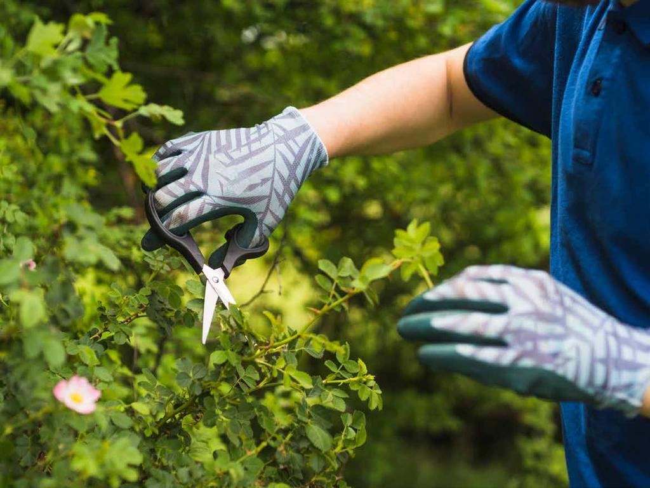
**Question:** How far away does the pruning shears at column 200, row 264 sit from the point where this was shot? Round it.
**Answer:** Somewhere near 1.4 meters.

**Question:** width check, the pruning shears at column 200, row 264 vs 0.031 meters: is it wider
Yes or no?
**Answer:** Yes.

